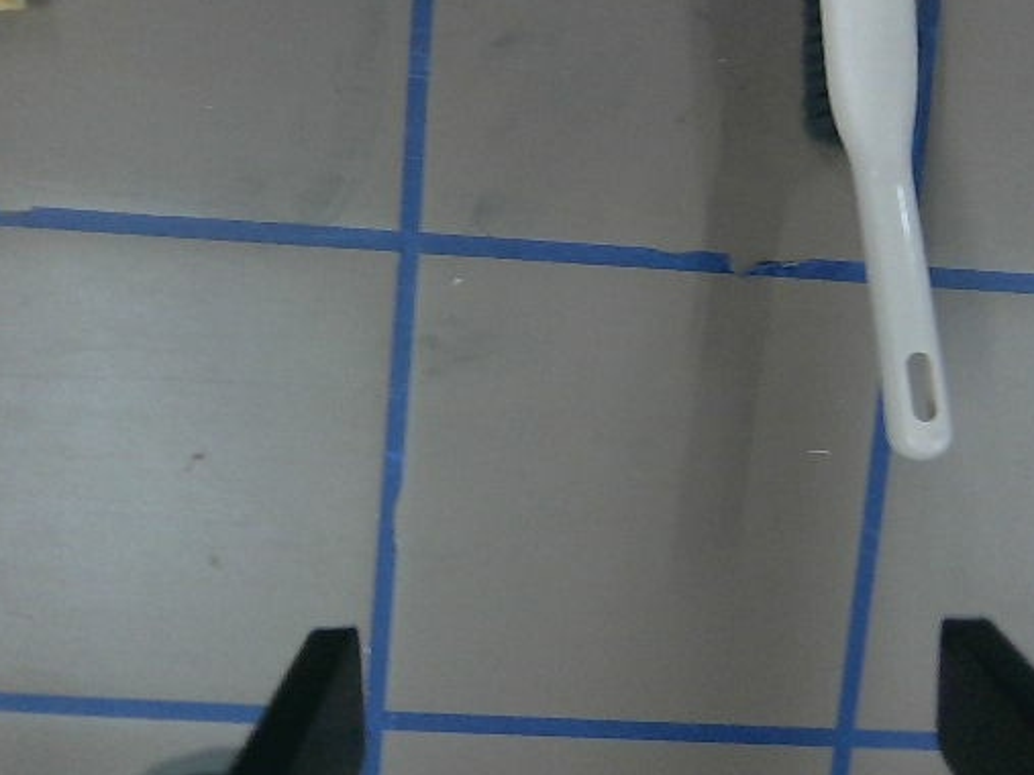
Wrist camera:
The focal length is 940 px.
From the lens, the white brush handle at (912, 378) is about 0.39 m away.
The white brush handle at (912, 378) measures 0.02 m across.
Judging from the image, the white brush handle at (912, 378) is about 0.12 m long.
